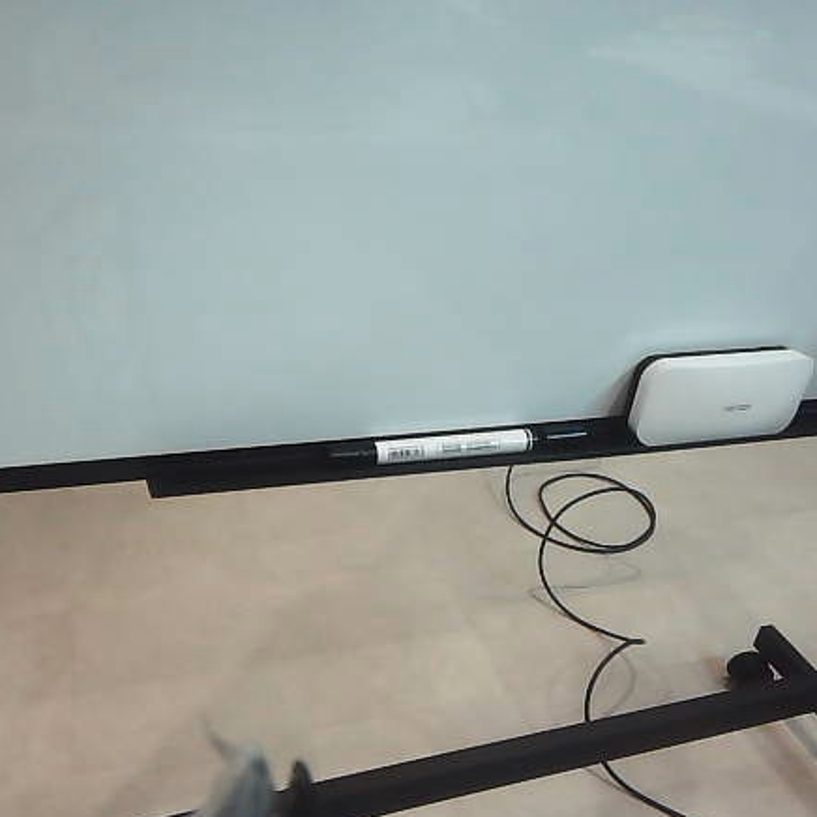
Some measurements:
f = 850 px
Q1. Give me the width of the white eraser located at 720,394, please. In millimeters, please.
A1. roughly 63 millimeters

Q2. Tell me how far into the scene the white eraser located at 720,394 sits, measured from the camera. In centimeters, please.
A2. 56 centimeters from the camera.

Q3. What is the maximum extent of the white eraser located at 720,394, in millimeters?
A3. Around 129 millimeters long.

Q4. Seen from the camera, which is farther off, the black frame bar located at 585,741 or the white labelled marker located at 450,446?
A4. Farther: the black frame bar

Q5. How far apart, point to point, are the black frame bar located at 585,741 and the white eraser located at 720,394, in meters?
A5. 0.39 meters

